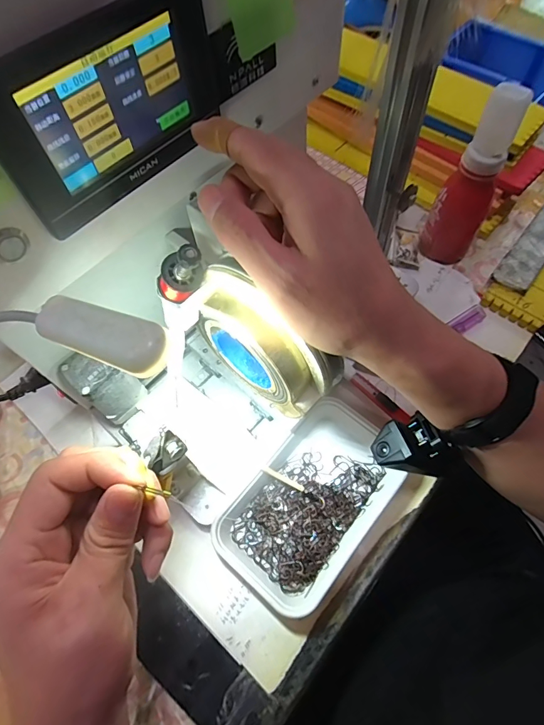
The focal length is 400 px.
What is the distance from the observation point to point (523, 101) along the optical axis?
361mm

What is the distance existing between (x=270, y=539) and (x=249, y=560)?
0.082 ft

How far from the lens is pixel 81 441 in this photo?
0.410 m

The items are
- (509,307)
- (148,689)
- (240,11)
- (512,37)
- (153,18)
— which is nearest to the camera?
(153,18)

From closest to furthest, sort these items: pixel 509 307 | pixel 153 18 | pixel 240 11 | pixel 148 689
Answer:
pixel 153 18
pixel 240 11
pixel 148 689
pixel 509 307

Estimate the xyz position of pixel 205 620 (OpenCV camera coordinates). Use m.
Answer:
(-0.056, 0.217, 0.341)

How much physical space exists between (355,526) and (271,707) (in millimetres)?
151

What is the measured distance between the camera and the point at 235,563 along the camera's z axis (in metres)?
0.343

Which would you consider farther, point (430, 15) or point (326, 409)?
point (326, 409)

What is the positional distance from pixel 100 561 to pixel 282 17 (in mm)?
347

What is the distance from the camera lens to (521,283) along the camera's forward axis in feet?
1.507

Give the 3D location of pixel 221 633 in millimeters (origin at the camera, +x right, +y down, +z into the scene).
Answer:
(-42, 226, 338)

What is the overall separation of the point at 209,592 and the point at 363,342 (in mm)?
267

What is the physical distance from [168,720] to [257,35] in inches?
19.74

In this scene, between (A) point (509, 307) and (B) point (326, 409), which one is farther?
(A) point (509, 307)

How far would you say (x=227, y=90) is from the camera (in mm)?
270

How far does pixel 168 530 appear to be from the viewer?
24.4 centimetres

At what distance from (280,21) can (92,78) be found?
0.469 feet

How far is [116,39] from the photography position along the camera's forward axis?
0.664 ft

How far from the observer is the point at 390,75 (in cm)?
28.9

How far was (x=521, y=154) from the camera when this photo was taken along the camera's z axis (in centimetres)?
48.1

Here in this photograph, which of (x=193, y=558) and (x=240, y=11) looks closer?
(x=240, y=11)

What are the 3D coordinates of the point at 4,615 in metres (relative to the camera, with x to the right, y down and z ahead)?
(-0.123, 0.117, 0.187)
